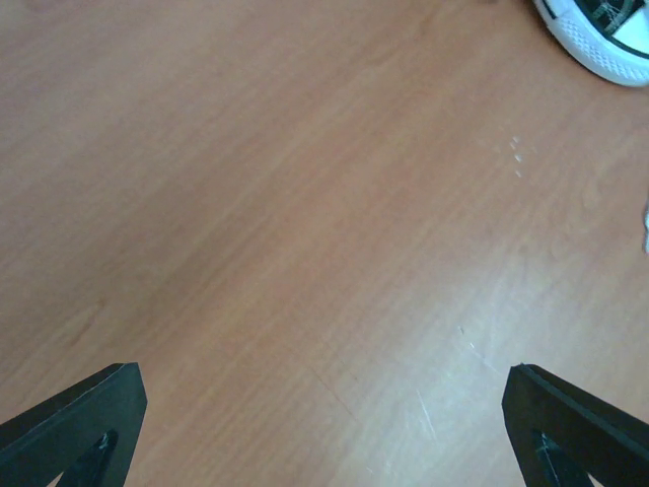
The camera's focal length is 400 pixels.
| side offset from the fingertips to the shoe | 8.7 inches to the right |
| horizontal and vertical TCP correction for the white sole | 9.5 inches to the right, 2.7 inches up |
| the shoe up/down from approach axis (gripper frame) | 3.7 inches up |
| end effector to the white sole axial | 10.8 inches |
